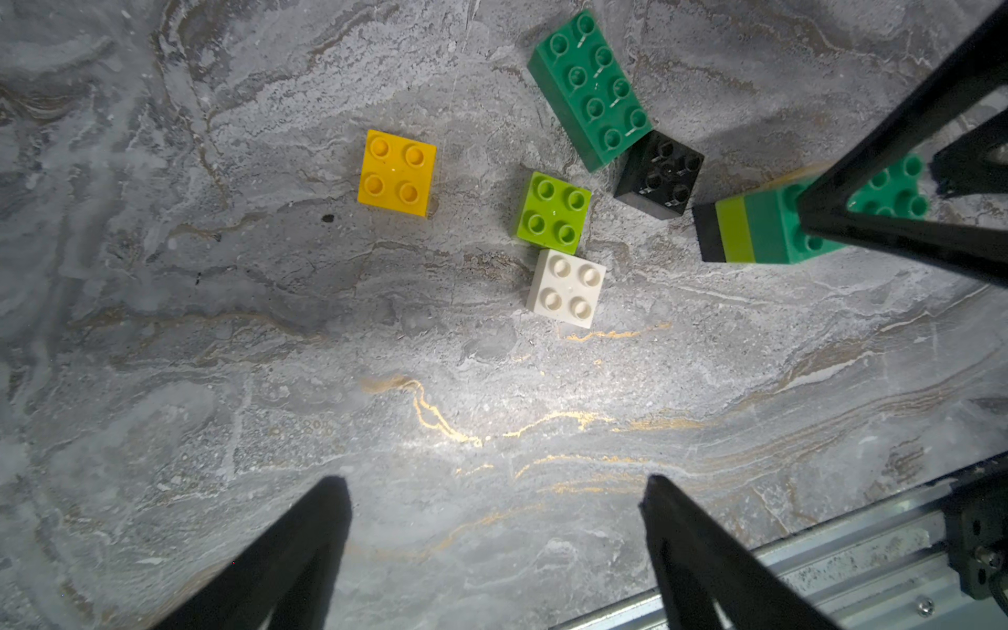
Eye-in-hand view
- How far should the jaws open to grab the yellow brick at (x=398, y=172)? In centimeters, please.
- 3.2 centimeters
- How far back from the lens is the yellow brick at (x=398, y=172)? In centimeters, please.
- 16.6 centimeters
